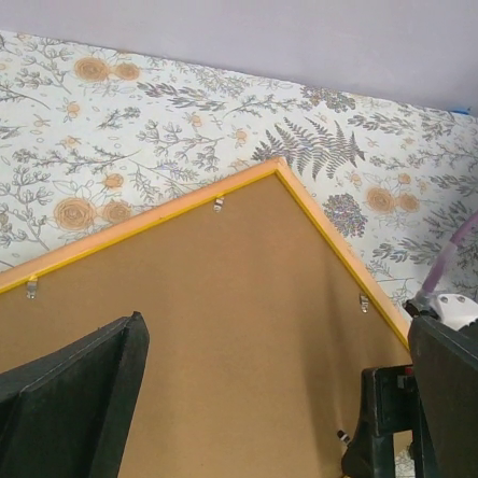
With 7 cm more along my pointing direction, would I still be short of the small metal clip at (32, 280)?
A. No B. Yes
B
With respect to the gripper, is the brown backing board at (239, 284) located on the left or on the right?
A. left B. right
A
How much more forward travel do the fingers need to be level with the brown backing board?
A. 21 cm B. 3 cm C. 6 cm D. 11 cm
A
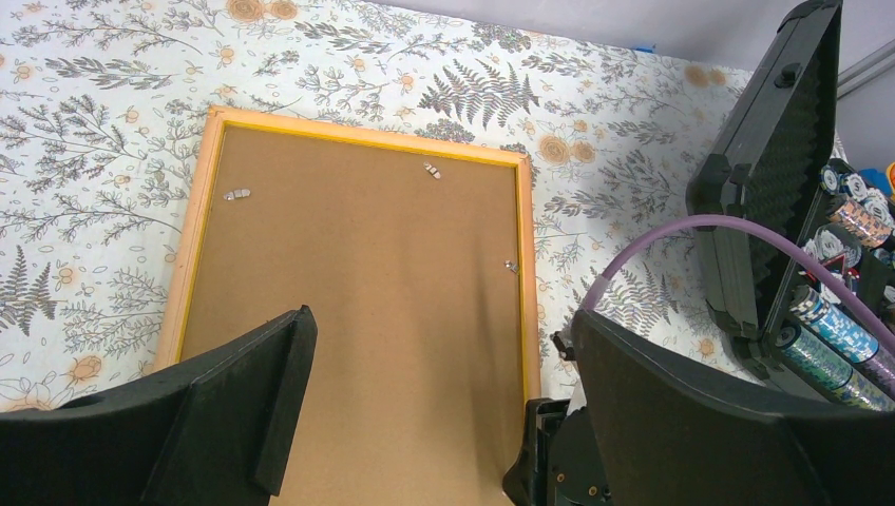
With 9 cm more along my pointing direction, would I still be short of the board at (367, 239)?
A. No B. Yes
B
With respect to the gripper, is the board located on the left or on the right?
A. left B. right
A
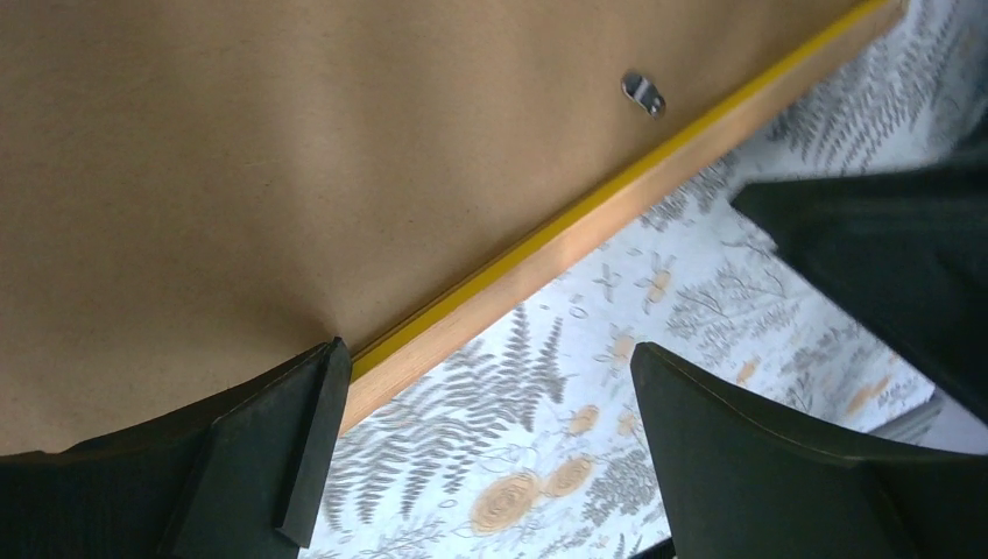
With 10 cm more along my pointing direction, would I still be short of the small metal clip?
A. No B. Yes
A
With respect to the gripper, is the small metal clip located on the left or on the right?
A. right B. left
A
